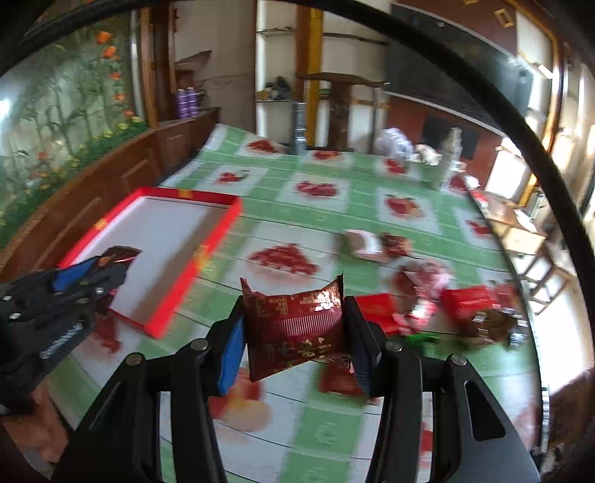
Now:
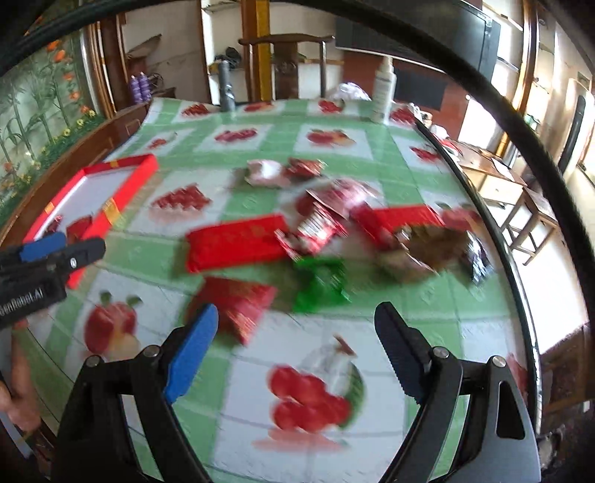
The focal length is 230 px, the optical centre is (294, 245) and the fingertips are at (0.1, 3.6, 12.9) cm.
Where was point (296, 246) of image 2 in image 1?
[409, 326]
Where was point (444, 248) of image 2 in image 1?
[502, 328]
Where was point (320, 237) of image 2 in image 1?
[424, 317]
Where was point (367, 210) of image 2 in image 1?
[448, 292]
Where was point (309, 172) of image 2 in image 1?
[403, 251]
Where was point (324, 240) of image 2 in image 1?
[425, 319]
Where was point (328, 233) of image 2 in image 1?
[426, 313]
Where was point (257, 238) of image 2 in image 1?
[377, 315]
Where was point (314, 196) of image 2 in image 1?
[414, 280]
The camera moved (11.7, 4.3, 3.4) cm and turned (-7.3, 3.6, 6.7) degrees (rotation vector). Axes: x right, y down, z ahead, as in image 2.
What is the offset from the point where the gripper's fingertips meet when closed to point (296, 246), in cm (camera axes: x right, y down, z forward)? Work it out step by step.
Same point in image 1: (409, 326)
Lens distortion: too large to triangulate
Estimated depth ≈ 20.0 cm
Right of the camera = (x - centre x) · depth / focal length = (296 - 294) · 20.0 / 230 = 0.2 cm
Down from the camera = (y - centre y) · depth / focal length = (246 - 245) · 20.0 / 230 = 0.1 cm
Offset = (right, down, depth) - fingertips = (0.2, 0.1, 20.0) - (0.1, 3.6, 12.9) = (0.1, -3.5, 7.1) cm
Would closing now pinch that exact spot? no
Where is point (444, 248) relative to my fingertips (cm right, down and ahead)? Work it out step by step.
Same point in image 1: (502, 328)
Lens distortion: too large to triangulate
Estimated depth ≈ 15.7 cm
Right of the camera ≈ 12.1 cm
Down from the camera ≈ 0.3 cm
Offset = (right, down, depth) - fingertips = (12.1, 0.3, 15.7) - (0.1, 3.6, 12.9) = (12.0, -3.3, 2.8) cm
Would closing now pinch that exact spot? no
